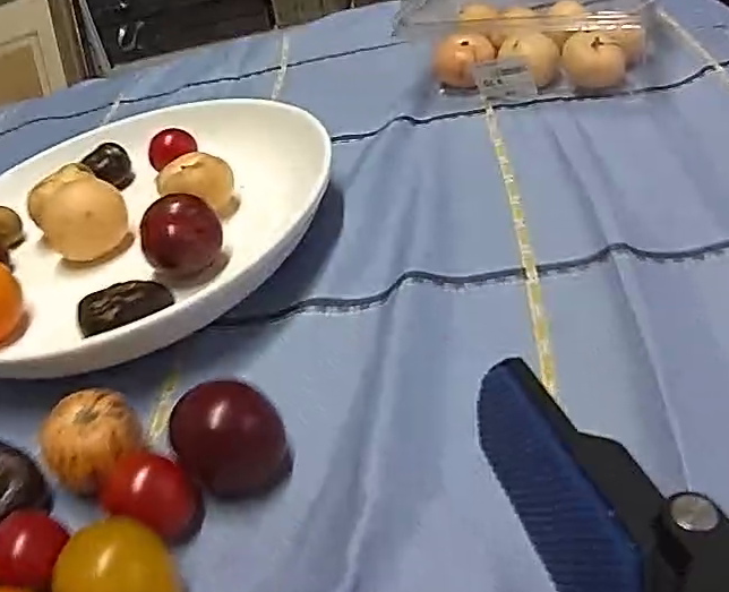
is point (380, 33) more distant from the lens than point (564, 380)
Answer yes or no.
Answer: yes
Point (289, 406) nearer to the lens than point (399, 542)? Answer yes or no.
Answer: no
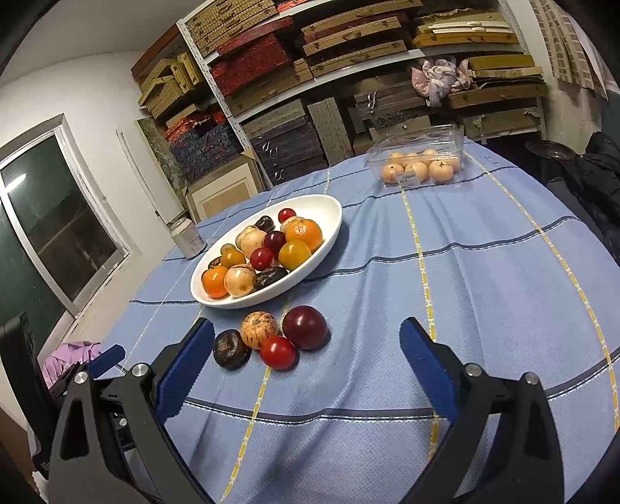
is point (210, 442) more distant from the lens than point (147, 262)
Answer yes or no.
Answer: no
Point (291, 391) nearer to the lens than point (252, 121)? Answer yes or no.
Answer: yes
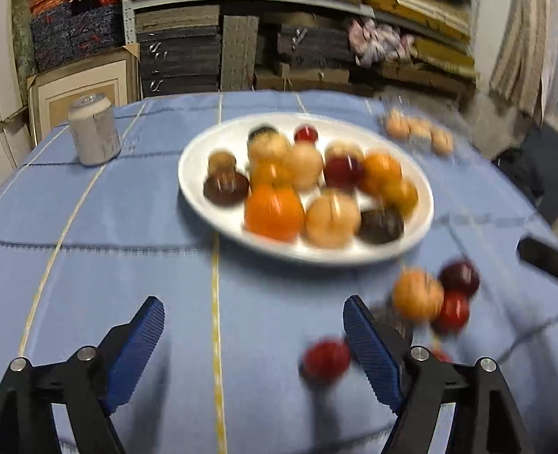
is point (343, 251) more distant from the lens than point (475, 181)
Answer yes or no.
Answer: no
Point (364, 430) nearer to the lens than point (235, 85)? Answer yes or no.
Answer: yes
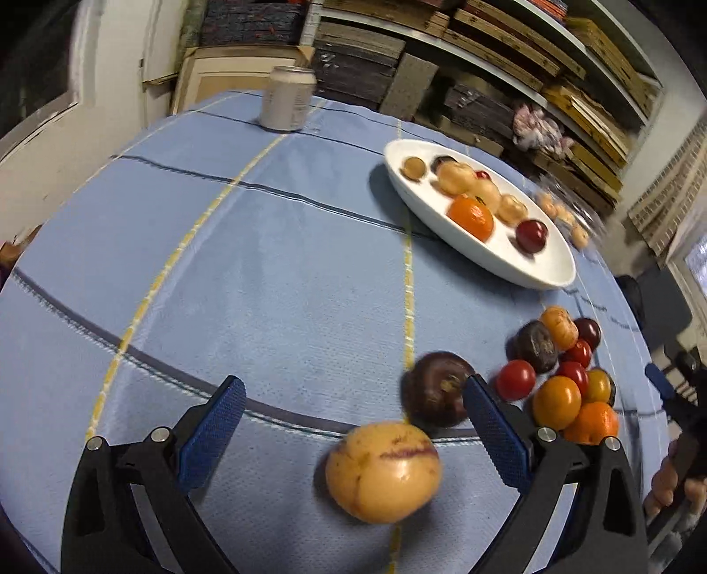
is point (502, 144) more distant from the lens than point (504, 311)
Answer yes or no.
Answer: yes
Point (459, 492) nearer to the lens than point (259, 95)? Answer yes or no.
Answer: yes
